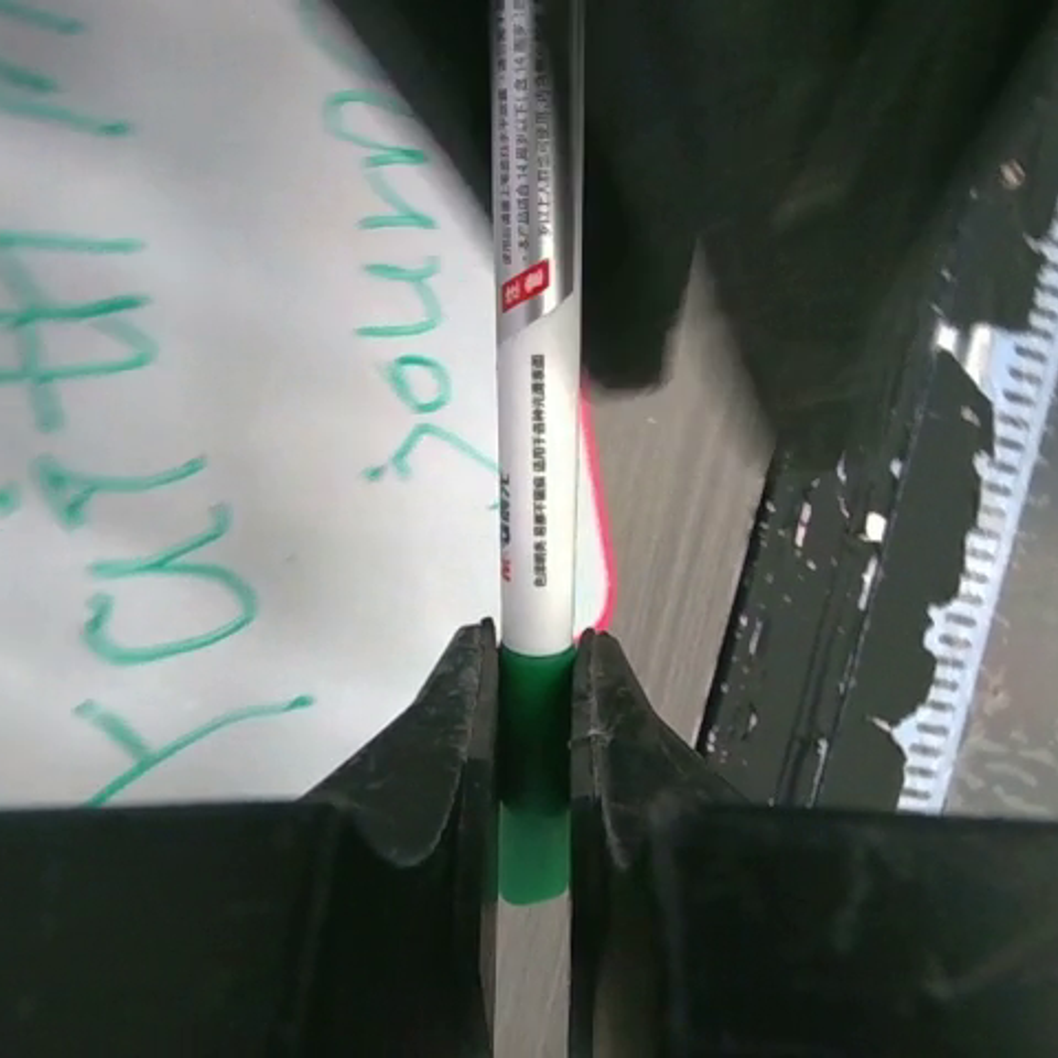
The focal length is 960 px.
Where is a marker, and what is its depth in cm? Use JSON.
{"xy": [536, 104], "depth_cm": 10.5}
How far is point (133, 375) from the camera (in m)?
0.223
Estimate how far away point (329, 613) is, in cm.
27.0
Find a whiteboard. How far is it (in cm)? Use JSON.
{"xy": [49, 247], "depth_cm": 20.7}
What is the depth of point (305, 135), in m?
0.276
